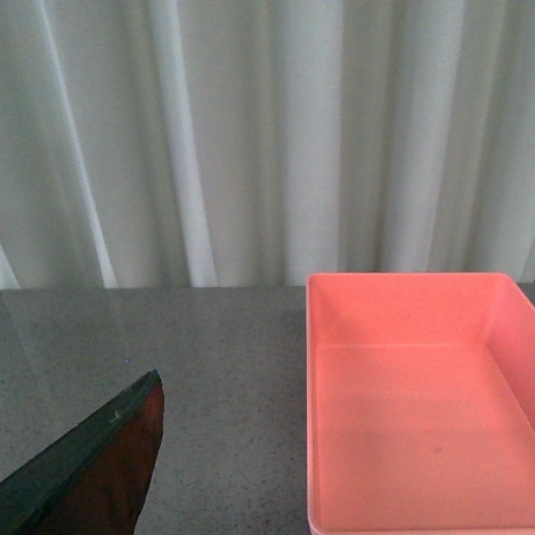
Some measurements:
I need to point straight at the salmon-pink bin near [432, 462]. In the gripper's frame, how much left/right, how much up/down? You'd move 106 mm right and 287 mm down.
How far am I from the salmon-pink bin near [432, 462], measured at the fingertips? Looks like 371 mm.
